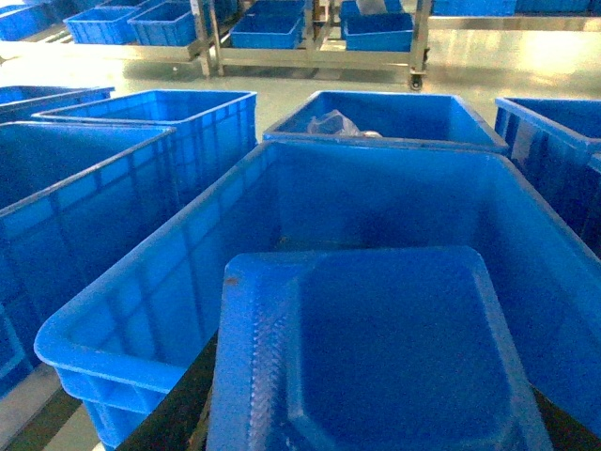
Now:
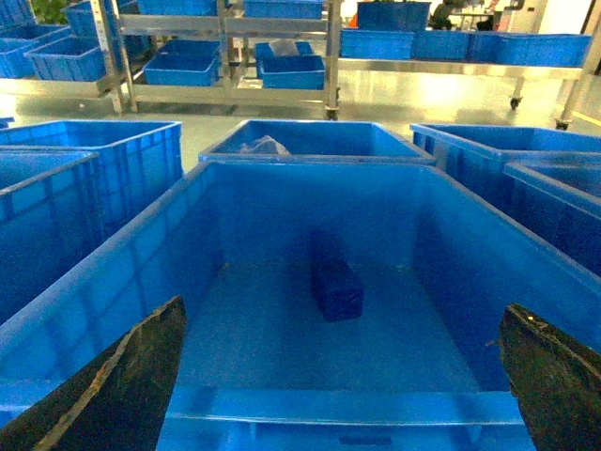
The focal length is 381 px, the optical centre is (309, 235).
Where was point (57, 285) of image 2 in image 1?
[119, 264]
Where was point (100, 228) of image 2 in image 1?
[175, 197]
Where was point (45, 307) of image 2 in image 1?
[106, 285]
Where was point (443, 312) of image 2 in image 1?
hidden
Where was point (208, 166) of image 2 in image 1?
[268, 146]
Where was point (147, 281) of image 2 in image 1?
[200, 259]
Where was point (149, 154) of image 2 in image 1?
[224, 126]
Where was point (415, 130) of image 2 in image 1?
[500, 105]
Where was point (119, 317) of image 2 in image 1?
[172, 291]
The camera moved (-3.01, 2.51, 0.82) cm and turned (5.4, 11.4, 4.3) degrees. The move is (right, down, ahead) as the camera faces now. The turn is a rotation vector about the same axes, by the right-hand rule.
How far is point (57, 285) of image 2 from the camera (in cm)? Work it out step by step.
Same point in image 1: (119, 264)
Lens distortion: small
Corrected for the turn = (119, 264) rotated by (-5.4, -11.4, -4.3) degrees = (13, 327)
Parallax in x = 13 - 57 = -44 px
Pixels from centre = 13 - 309 = -296 px
Depth = (focal length * move right - pixels from centre * move ahead) / parallax = (381 * (-3.01) - (-296) * 0.82) / (-44) = (-1146.81 - (-242.72)) / (-44) = -904.09 / (-44) = 20.5 cm
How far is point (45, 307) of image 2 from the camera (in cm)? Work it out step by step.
Same point in image 1: (106, 285)
Lens distortion: small
Corrected for the turn = (106, 285) rotated by (-5.4, -11.4, -4.3) degrees = (-4, 353)
Parallax in x = -4 - 45 = -49 px
Pixels from centre = -4 - 309 = -313 px
Depth = (focal length * move right - pixels from centre * move ahead) / parallax = (381 * (-3.01) - (-313) * 0.82) / (-49) = (-1146.81 - (-256.66)) / (-49) = -890.15 / (-49) = 18.2 cm
